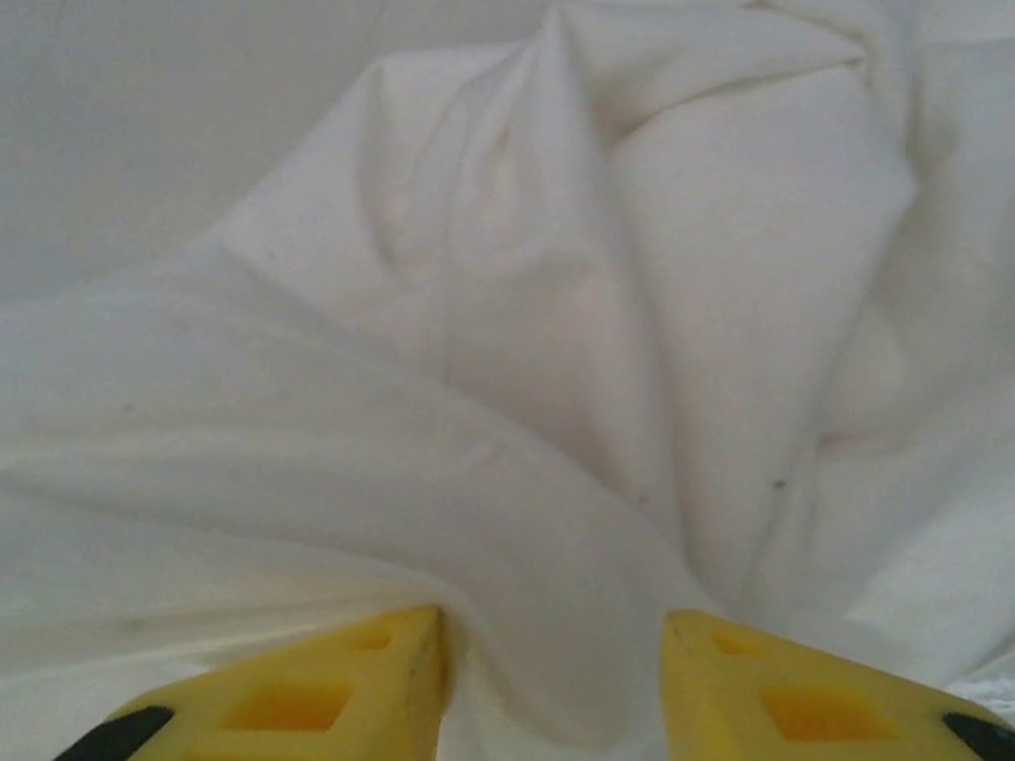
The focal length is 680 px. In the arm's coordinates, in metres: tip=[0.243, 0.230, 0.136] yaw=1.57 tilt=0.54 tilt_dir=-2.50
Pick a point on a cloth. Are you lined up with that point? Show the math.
Cloth: pixel (679, 299)
Going straight down, the gripper lands at: (622, 566)
Gap right in the picture ≈ 0.010 m
Gap up in the picture ≈ 0.052 m
Picture right, in the arm's axes = (cos(yaw), sin(yaw)) = (cos(1.57), sin(1.57)) = (0.001, 1.000)
Picture up, in the arm's axes = (-sin(yaw), cos(yaw)) = (-1.000, 0.001)
Move = gap right × picture right + gap up × picture up = 0.010 × (0.001, 1.000) + 0.052 × (-1.000, 0.001) = (-0.052, 0.010) m
Target = tip + move = (0.243, 0.230) + (-0.052, 0.010) = (0.191, 0.240) m
Distance to move = √((-0.052)² + 0.010²) = 0.053 m
Lined up (within 0.02 m)? 0.053 ≥ 0.02, so no
